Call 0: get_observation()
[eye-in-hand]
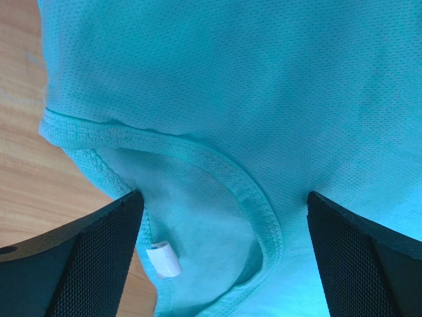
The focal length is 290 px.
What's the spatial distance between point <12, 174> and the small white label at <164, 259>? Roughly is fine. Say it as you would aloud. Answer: four inches
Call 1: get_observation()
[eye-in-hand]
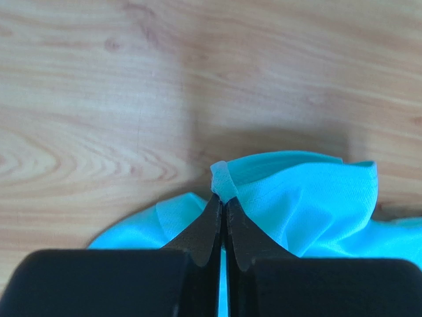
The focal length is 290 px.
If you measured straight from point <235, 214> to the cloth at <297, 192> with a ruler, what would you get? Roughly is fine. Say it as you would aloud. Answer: three inches
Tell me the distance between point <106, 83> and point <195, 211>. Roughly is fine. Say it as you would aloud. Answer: four inches
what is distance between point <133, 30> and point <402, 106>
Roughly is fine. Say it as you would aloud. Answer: six inches
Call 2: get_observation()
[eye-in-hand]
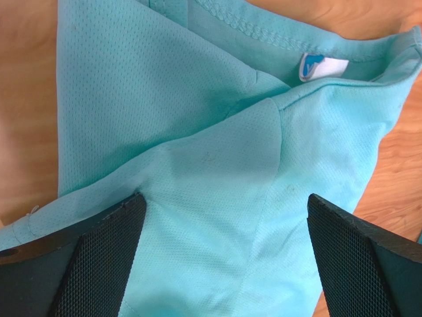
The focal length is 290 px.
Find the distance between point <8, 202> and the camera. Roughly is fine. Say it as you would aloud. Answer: five inches
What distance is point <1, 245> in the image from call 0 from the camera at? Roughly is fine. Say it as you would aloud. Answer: seven inches
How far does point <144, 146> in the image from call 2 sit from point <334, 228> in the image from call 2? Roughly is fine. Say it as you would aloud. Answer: four inches
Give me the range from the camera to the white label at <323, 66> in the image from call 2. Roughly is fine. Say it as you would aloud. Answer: six inches
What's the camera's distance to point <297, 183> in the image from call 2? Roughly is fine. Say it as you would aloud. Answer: seven inches
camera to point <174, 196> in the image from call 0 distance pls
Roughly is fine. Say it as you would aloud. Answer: six inches
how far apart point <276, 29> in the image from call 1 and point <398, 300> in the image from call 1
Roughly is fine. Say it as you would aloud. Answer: six inches
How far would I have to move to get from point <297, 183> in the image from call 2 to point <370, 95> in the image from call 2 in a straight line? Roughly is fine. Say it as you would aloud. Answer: three inches
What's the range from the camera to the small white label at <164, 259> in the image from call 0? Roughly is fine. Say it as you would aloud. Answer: seven inches
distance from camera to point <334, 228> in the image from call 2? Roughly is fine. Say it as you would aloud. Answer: four inches
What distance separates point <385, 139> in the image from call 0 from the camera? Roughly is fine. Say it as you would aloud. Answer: five inches
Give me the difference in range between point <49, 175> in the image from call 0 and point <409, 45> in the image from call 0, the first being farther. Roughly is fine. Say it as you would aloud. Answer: two inches
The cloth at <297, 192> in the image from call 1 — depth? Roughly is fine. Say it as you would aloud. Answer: seven inches
